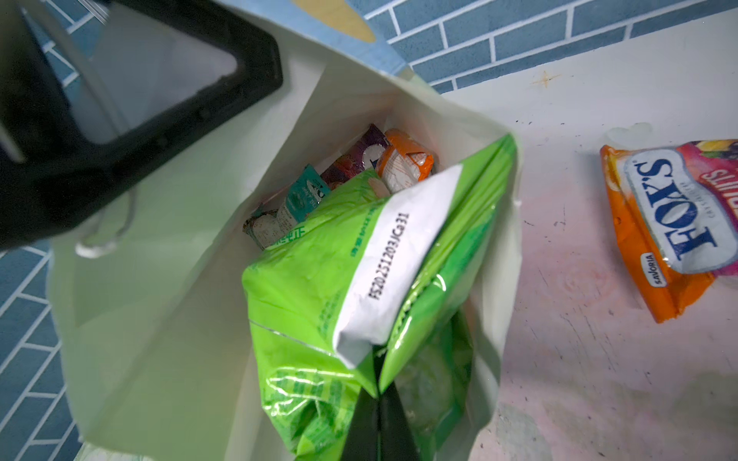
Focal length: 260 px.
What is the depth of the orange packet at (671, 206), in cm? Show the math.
Actual span ≈ 11.9 cm
Opposite edges: (669, 147), (677, 316)
Apparent span = √((677 − 669)² + (316 − 147)²) = 169 px
Distance = focal length × actual span ÷ apparent span = 260 × 11.9 ÷ 169 = 18.3 cm
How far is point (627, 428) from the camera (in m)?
0.172
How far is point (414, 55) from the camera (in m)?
0.421
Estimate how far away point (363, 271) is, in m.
0.079
